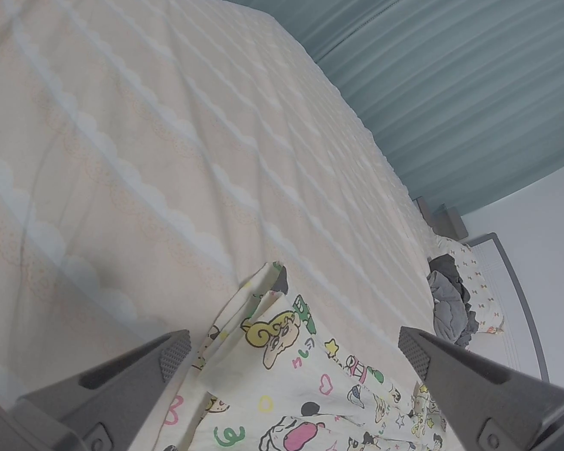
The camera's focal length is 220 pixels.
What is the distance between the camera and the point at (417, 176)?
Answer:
145.0 cm
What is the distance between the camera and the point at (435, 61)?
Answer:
89.4 cm
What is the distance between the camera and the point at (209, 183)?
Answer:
20.1 cm
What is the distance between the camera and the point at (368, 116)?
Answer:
122.8 cm
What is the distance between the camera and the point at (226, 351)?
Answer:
13.9 cm
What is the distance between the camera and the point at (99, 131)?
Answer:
14.0 cm
